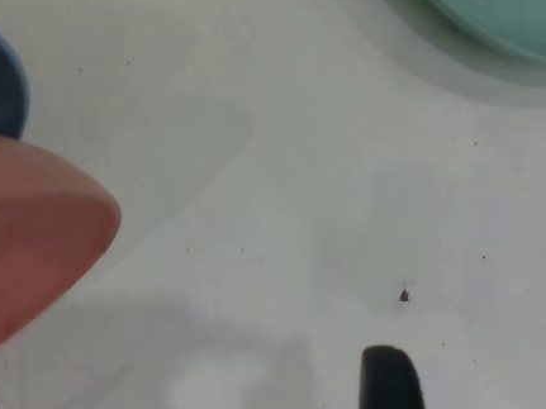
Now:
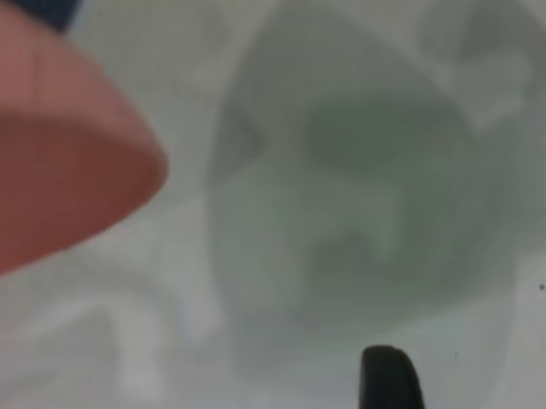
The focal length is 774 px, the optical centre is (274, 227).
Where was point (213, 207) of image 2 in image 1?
[227, 190]
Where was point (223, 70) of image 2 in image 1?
[202, 69]
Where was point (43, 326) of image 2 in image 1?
[113, 329]
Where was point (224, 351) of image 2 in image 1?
[272, 308]
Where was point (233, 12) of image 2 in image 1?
[196, 15]
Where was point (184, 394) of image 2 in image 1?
[247, 353]
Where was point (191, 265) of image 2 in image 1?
[222, 244]
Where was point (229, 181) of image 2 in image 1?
[235, 164]
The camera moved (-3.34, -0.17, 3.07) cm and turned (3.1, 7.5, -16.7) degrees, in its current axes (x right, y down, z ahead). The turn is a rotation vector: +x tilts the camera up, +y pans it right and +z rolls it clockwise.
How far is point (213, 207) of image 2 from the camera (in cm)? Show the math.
In image 1: (227, 190)
Lens distortion: small
Corrected for the turn = (227, 190) rotated by (-3.1, -7.5, 16.7) degrees = (132, 204)
Shift in x = 132 - 213 = -81 px
Pixels from centre = 132 - 274 = -142 px
Depth = (focal length × move right - pixels from centre × move ahead) / shift = (774 × (-3.34) - (-142) × 3.07) / (-81) = (-2585.16 - (-435.94)) / (-81) = -2149.22 / (-81) = 26.5 cm
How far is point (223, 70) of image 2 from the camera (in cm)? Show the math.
In image 1: (202, 69)
Lens distortion: small
Corrected for the turn = (202, 69) rotated by (-3.1, -7.5, 16.7) degrees = (144, 81)
Shift in x = 144 - 223 = -79 px
Pixels from centre = 144 - 274 = -130 px
Depth = (focal length × move right - pixels from centre × move ahead) / shift = (774 × (-3.34) - (-130) × 3.07) / (-79) = (-2585.16 - (-399.1)) / (-79) = -2186.06 / (-79) = 27.7 cm
